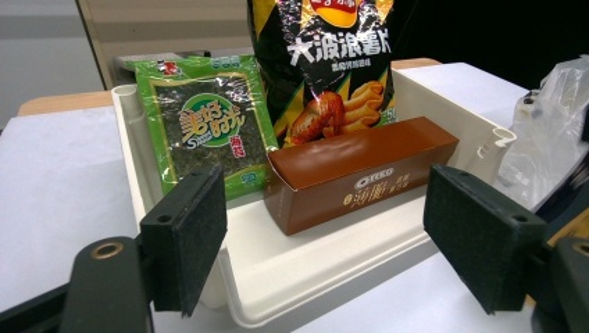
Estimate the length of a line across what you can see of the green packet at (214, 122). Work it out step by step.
Real size ≈ 10.3 cm
Edge pixels: (151, 138), (267, 110)
Apparent size = √((267 − 151)² + (138 − 110)²) = 119 px
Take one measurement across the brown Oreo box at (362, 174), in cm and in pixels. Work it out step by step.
Real size ≈ 6.7 cm
Edge pixels: (347, 133), (373, 202)
Apparent size = √((373 − 347)² + (202 − 133)²) = 74 px
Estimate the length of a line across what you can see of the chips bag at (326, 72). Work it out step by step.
Real size ≈ 12.0 cm
Edge pixels: (262, 73), (390, 72)
Apparent size = √((390 − 262)² + (73 − 72)²) = 128 px
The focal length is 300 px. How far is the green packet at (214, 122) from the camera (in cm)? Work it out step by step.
Depth = focal length × real size ÷ apparent size = 300 × 10.3 ÷ 119 = 26.0 cm
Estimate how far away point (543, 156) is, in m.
0.271
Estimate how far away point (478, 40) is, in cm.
125.5
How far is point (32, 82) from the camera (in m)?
1.123
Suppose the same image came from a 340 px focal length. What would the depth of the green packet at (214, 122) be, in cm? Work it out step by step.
Depth = focal length × real size ÷ apparent size = 340 × 10.3 ÷ 119 = 29.4 cm
